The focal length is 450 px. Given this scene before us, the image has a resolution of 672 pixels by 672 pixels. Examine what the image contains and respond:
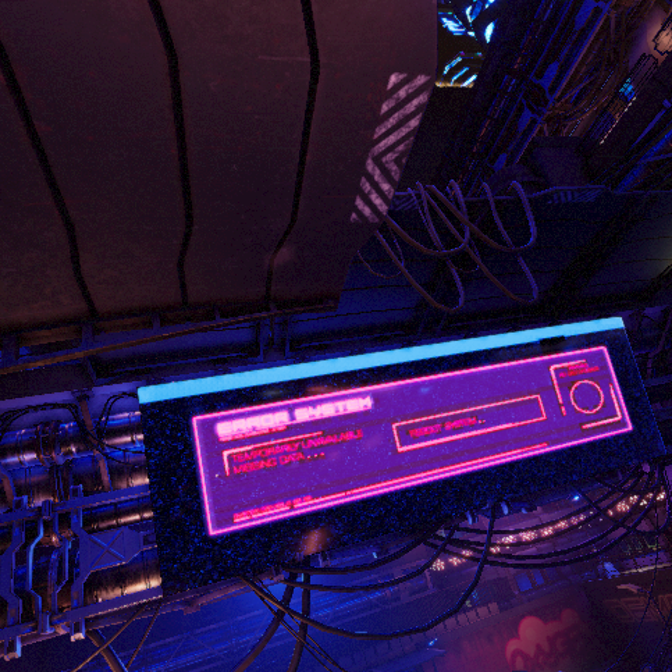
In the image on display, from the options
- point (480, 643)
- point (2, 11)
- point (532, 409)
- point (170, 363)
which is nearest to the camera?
point (2, 11)

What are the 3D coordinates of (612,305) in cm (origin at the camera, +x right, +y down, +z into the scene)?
(897, -94, 1460)

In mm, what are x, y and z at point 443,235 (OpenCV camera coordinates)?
(2290, -2111, 9714)

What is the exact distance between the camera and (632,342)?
15.1 m

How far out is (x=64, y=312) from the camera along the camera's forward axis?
13.7ft

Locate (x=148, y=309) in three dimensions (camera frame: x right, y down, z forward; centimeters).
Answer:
(-190, -25, 450)

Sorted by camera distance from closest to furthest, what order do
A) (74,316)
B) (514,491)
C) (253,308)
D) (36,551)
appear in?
1. (74,316)
2. (253,308)
3. (514,491)
4. (36,551)

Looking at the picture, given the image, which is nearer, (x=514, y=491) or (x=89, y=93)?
(x=89, y=93)

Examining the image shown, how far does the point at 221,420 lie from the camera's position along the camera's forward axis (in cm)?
996

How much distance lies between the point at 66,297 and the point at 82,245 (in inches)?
25.9

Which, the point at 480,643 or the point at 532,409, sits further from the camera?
the point at 480,643

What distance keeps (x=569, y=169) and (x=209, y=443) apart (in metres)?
21.6

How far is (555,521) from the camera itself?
12770mm

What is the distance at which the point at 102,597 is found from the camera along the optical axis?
29.6 ft

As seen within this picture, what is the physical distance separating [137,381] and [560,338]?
11612mm

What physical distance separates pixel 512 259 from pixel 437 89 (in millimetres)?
82685

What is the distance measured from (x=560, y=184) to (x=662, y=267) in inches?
347

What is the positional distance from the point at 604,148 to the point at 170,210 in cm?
2367

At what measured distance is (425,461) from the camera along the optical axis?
11.0m

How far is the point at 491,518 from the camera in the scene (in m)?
11.2

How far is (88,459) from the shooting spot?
10.7 m

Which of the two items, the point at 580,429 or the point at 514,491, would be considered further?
the point at 580,429

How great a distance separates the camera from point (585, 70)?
3637cm
